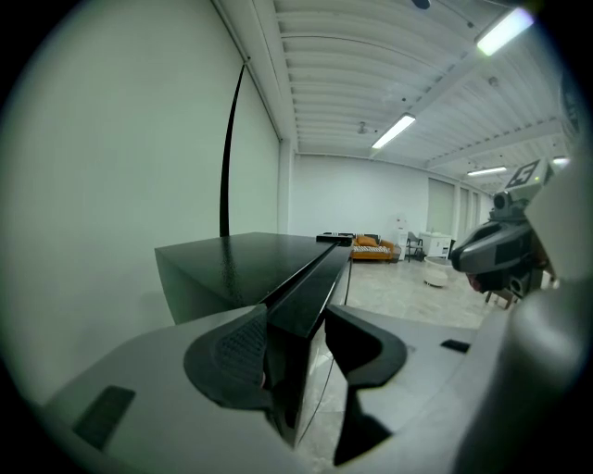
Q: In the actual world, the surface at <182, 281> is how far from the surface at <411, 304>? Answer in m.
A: 2.492 m
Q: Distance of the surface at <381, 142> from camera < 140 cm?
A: no
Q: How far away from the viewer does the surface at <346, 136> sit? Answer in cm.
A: 271.2 cm
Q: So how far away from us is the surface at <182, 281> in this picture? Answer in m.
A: 0.160 m
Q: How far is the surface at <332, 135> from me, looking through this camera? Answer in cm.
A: 274.2 cm
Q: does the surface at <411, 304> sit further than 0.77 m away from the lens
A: yes
